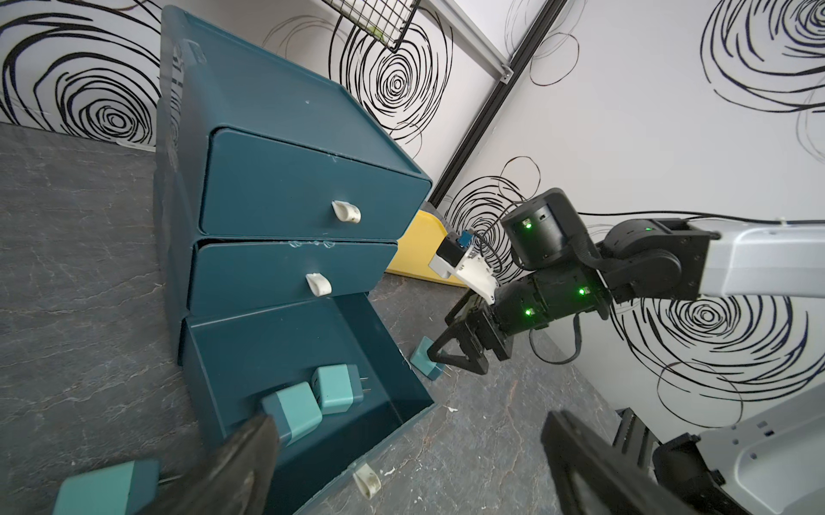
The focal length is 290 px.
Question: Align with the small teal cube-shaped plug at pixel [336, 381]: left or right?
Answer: left

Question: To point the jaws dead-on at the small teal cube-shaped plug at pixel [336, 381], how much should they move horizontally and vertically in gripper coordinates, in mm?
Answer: 76 millimetres to the left, 154 millimetres down

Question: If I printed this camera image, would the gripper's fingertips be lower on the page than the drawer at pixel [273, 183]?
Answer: yes

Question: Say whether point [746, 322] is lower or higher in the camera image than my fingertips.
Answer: higher

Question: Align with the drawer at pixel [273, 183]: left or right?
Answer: left

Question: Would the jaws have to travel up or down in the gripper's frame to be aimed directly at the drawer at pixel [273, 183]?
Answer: up

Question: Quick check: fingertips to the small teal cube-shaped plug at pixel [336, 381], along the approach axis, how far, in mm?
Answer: approximately 154 millimetres

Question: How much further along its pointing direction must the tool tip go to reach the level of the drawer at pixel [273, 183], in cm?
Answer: approximately 12.9 centimetres

